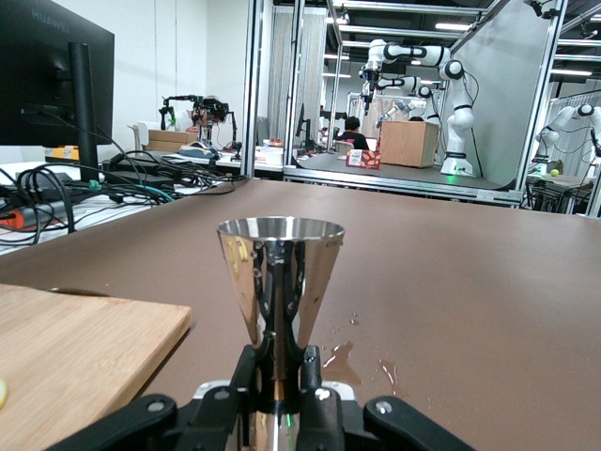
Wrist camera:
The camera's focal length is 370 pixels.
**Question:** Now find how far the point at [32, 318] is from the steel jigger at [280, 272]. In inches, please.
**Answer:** 11.1 in

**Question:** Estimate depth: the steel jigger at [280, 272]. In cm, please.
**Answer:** 11.4 cm, roughly.

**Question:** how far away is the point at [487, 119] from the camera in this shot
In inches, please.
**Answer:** Roughly 93.9 in.

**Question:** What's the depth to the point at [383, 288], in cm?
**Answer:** Maybe 45.8 cm.

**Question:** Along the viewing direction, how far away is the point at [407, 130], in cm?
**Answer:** About 277.6 cm.

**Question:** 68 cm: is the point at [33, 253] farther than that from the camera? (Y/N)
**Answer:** N

